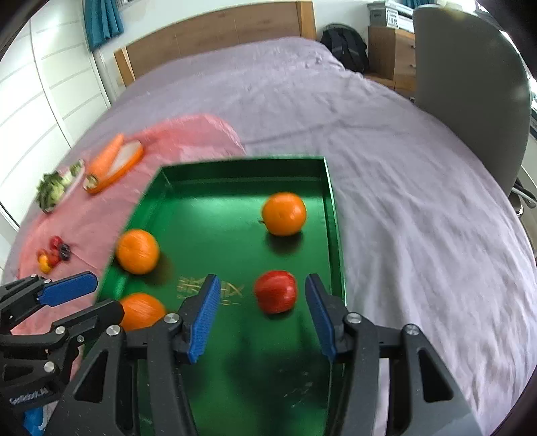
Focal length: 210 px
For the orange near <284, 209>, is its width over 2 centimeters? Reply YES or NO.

YES.

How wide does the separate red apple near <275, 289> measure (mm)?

To grasp the separate red apple near <275, 289>, the gripper must open about 31 millimeters.

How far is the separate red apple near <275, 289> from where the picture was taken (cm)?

The camera is separated from the separate red apple near <275, 289> by 14.2 centimeters.

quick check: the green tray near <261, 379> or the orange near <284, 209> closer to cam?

Of the orange near <284, 209> and the green tray near <261, 379>, the one nearer the lens is the green tray.

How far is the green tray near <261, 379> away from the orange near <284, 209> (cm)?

A straight line from the green tray near <261, 379> to the orange near <284, 209> would be 14.1 centimeters long.

